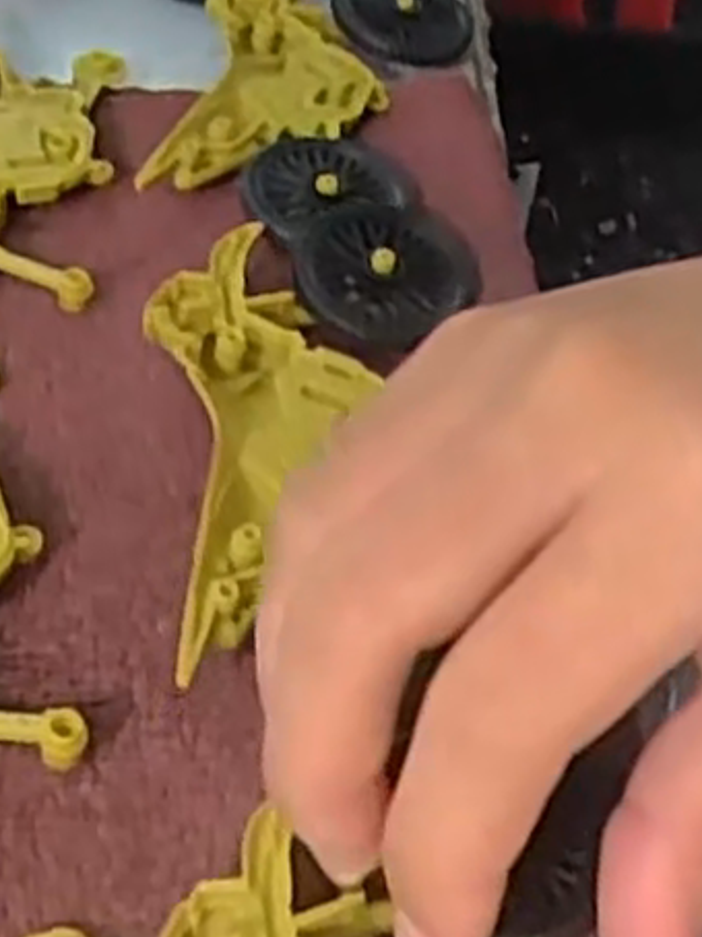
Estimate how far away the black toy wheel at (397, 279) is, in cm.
30.2
